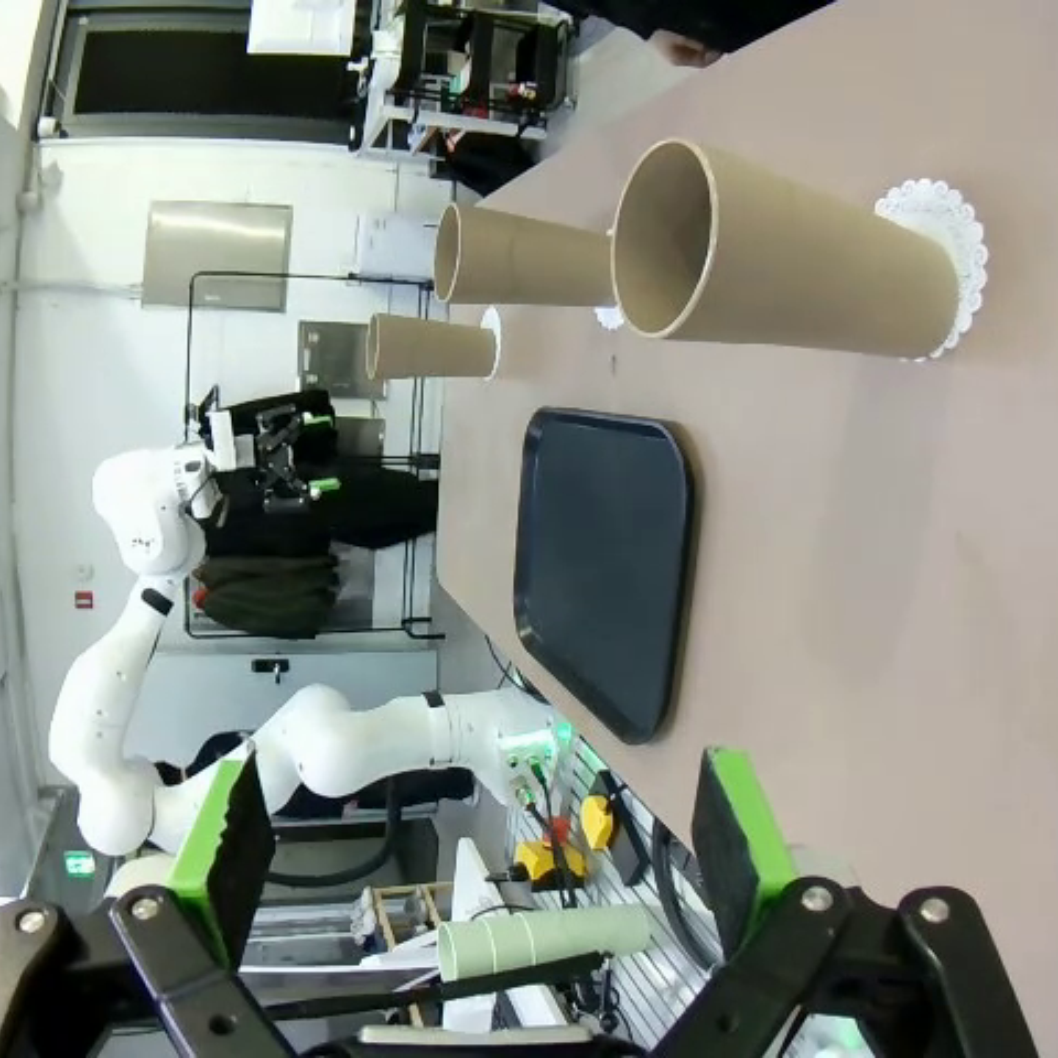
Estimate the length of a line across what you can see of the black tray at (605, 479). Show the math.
Actual size ~ 26.5 cm
Edges: (590, 710), (614, 418)
Size in pixels = sqrt((614 - 590)**2 + (710 - 418)**2) = 293 px
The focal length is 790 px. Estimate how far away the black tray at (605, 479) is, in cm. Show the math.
Distance = focal length * actual size / size in pixels = 790 * 26.5 / 293 = 71.5 cm
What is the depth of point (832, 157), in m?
0.397
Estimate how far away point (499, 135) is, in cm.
311.5
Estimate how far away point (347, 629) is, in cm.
482.4
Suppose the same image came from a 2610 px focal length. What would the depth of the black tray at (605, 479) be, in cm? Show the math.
Distance = focal length * actual size / size in pixels = 2610 * 26.5 / 293 = 236.1 cm
